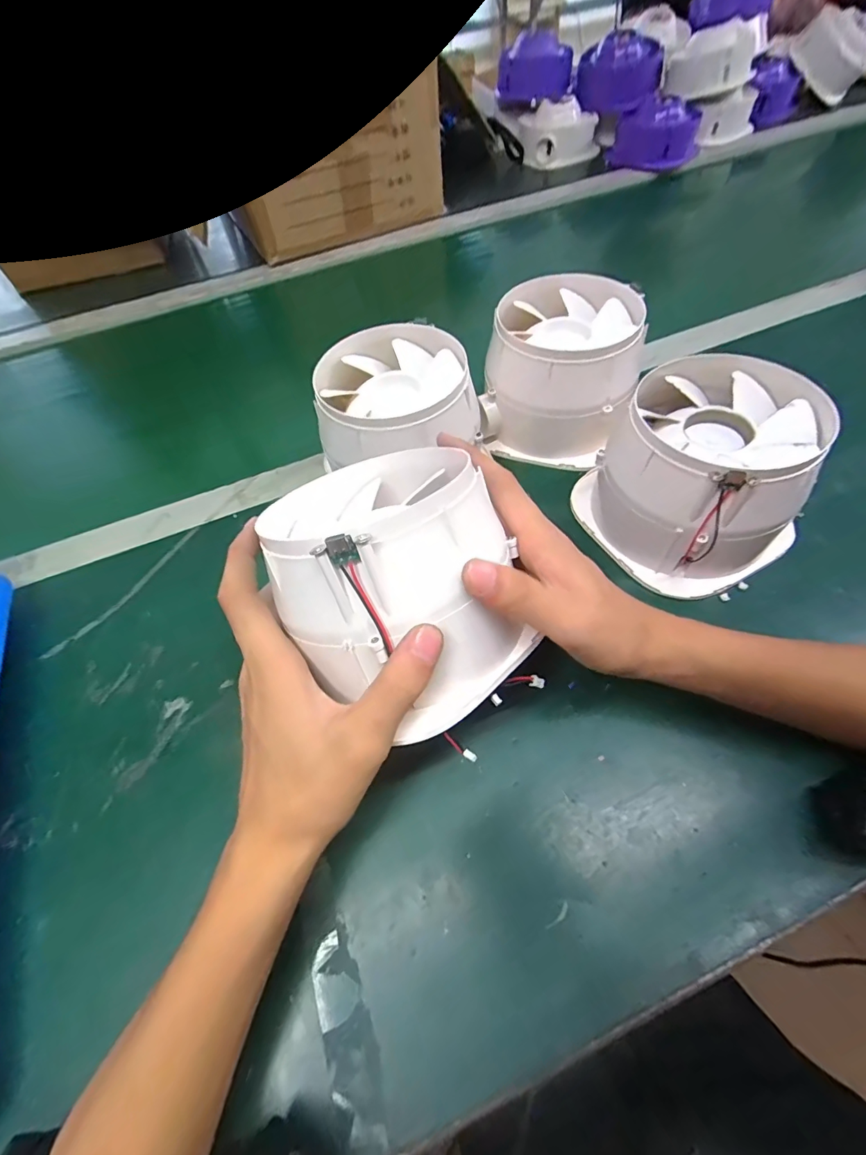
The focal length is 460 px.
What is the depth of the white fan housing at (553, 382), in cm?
39.8
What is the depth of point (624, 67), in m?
0.71
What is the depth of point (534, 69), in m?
0.74
